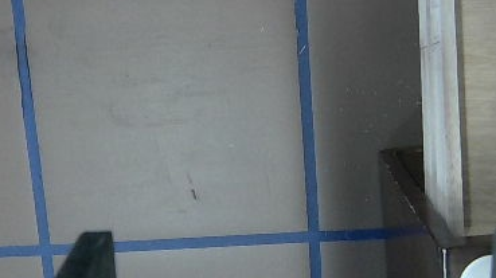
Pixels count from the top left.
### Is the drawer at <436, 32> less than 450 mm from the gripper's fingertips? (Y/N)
Y

